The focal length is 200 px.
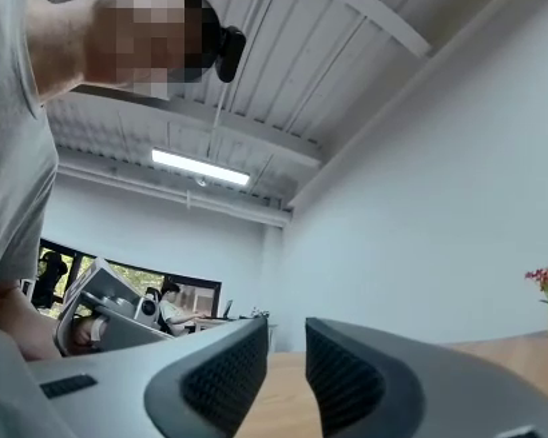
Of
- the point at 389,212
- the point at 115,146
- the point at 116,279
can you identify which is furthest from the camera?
the point at 115,146

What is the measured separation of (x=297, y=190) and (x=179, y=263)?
2.519m

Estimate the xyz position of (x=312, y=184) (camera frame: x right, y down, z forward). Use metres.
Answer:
(0.565, -0.509, 2.933)

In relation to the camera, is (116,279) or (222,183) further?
(222,183)

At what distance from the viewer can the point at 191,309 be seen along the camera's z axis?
3.444 m

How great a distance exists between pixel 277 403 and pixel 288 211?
11.747ft

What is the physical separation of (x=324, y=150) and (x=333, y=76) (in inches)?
38.94

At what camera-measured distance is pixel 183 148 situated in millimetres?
2989

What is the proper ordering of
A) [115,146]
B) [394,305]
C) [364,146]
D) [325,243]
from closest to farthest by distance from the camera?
1. [394,305]
2. [364,146]
3. [325,243]
4. [115,146]

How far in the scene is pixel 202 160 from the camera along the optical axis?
2.372 metres

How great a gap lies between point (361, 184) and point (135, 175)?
3.542 metres

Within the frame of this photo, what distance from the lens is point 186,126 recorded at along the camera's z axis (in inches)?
89.97

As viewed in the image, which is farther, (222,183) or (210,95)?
(222,183)

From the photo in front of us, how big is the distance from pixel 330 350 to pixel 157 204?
418.0 centimetres

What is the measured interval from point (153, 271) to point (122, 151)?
7.406ft

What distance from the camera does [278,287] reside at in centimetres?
336.7

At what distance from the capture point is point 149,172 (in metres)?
3.254

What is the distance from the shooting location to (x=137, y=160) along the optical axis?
3.265m

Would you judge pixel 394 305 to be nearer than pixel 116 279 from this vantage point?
No

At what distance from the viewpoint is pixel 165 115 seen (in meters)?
2.125

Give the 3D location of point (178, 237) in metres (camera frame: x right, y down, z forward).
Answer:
(-1.794, 0.337, 3.581)

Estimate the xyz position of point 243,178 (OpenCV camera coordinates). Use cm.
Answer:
(-39.1, -52.8, 256.5)

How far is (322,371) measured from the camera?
0.082m
